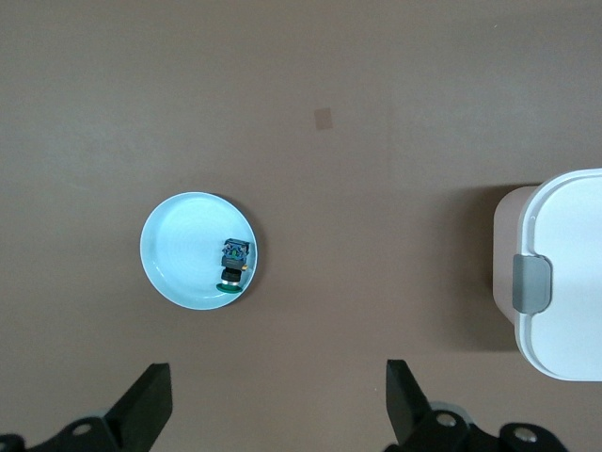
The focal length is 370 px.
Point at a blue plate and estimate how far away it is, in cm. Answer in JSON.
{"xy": [180, 250], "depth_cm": 57.7}
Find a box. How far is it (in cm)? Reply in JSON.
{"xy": [565, 274], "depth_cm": 39.5}
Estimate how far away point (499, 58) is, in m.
0.501
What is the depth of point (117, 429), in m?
0.110
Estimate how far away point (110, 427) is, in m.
0.110
